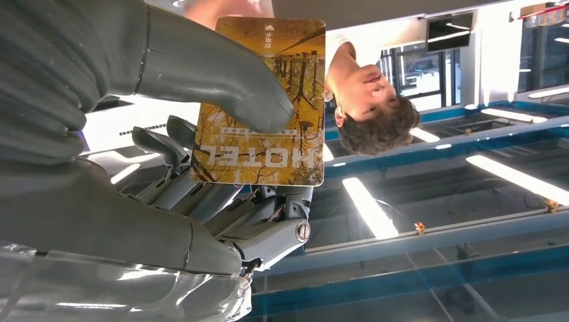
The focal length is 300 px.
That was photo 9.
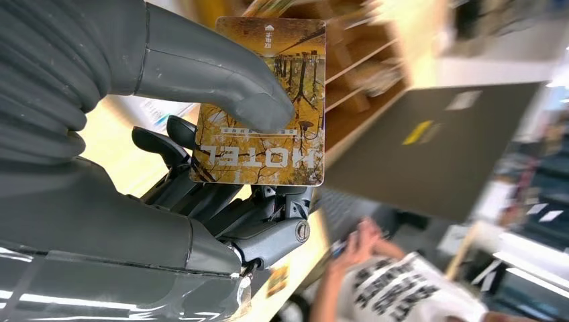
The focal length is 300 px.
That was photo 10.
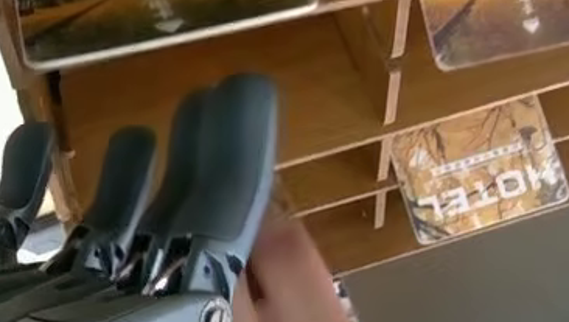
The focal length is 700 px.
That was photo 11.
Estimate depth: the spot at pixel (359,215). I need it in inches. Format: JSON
{"value_in": 12.1}
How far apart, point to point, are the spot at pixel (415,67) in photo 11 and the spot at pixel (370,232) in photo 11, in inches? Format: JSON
{"value_in": 3.6}
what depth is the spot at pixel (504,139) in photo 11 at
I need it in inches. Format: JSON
{"value_in": 10.0}
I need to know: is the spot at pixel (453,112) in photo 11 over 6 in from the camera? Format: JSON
{"value": true}
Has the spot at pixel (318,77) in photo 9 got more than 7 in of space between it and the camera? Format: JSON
{"value": false}
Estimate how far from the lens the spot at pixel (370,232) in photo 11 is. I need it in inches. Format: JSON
{"value_in": 12.0}
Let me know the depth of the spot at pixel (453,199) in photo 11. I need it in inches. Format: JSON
{"value_in": 9.9}
